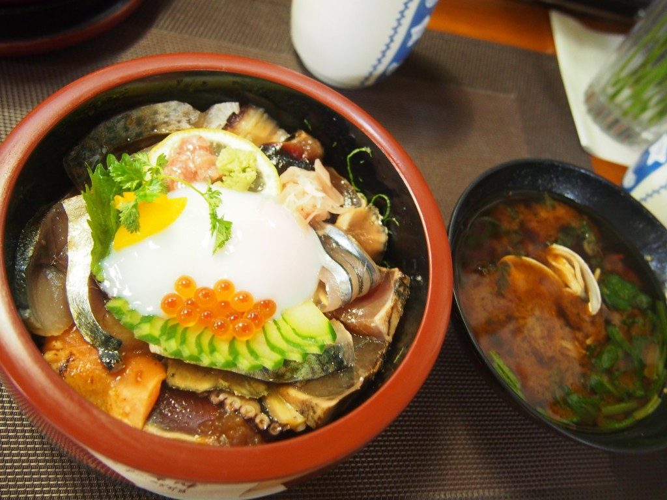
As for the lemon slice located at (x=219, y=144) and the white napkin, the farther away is the white napkin.
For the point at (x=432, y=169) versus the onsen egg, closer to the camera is the onsen egg.
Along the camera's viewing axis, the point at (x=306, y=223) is 11 in out.
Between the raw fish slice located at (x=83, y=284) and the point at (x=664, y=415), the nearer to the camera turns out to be the raw fish slice located at (x=83, y=284).
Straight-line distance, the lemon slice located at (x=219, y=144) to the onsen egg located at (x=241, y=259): 2 in.
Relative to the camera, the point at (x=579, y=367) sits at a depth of 12 in.
